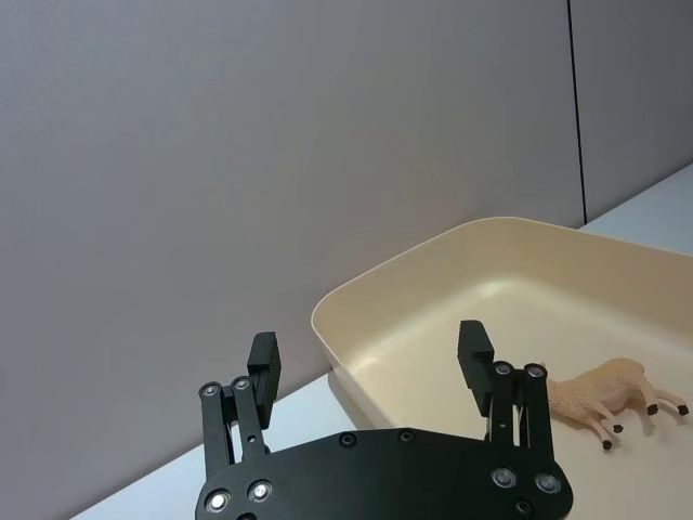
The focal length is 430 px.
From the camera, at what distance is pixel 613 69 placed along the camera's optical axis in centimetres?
51.2

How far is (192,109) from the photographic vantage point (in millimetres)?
323

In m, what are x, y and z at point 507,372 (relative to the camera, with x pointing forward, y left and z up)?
(0.154, -0.058, -0.043)

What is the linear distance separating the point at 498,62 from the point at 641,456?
1.213 ft

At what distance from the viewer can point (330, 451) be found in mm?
119

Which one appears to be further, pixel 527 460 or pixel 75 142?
pixel 75 142

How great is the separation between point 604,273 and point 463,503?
34.0 centimetres

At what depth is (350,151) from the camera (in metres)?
0.390

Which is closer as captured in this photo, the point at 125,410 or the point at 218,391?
the point at 218,391

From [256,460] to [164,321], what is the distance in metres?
0.266

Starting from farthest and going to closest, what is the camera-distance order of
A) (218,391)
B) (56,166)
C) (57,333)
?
1. (57,333)
2. (56,166)
3. (218,391)

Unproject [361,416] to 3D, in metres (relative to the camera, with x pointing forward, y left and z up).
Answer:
(0.371, -0.011, -0.142)

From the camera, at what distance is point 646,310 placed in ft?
1.152

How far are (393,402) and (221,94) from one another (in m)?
0.289

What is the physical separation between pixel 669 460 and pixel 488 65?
368mm

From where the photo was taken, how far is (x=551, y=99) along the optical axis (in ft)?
1.586

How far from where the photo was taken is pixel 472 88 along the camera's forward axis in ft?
1.419

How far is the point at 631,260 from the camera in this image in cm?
34.9

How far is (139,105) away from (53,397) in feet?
0.763

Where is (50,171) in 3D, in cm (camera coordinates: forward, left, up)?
(29.2, 20.6, 5.7)

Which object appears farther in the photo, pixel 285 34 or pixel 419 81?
pixel 419 81

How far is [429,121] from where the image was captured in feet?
1.377

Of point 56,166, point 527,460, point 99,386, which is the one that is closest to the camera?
point 527,460
